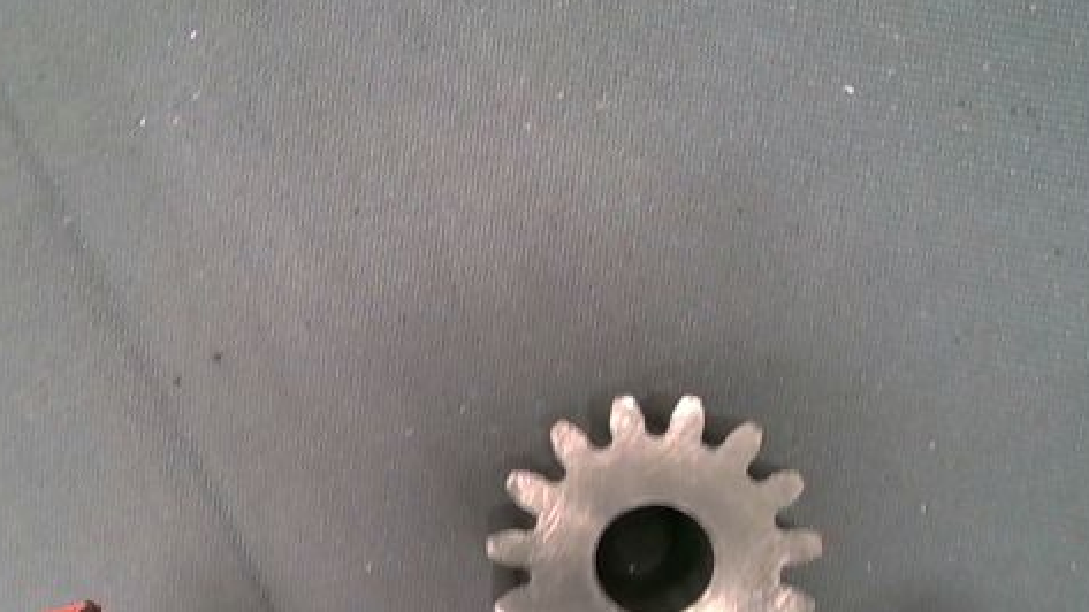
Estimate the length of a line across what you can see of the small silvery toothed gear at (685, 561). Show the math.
Actual size ≈ 3.7 cm
Edges: (496, 561), (804, 561)
Apparent size = 804 - 496 = 308 px
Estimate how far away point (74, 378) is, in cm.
13.1
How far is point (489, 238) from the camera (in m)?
0.13
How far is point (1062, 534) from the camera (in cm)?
13.1
